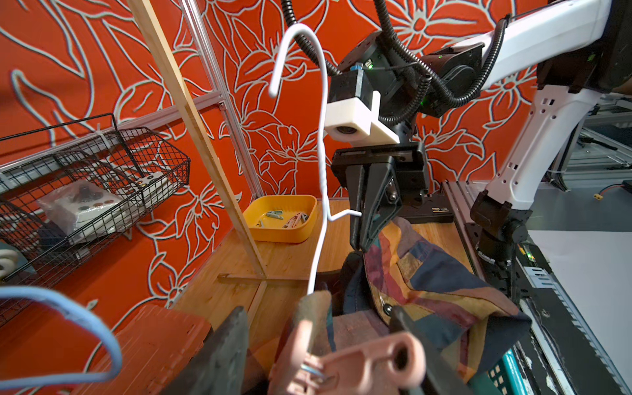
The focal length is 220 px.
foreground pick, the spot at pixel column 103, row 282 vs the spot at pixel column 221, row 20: the spot at pixel column 103, row 282
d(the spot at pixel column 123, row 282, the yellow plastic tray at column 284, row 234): 0.376 meters
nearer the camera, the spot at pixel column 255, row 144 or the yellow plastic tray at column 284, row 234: the yellow plastic tray at column 284, row 234
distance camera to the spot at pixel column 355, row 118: 0.170 meters
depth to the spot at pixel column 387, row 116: 0.264 meters
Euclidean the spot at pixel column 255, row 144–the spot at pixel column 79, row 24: 0.513 meters
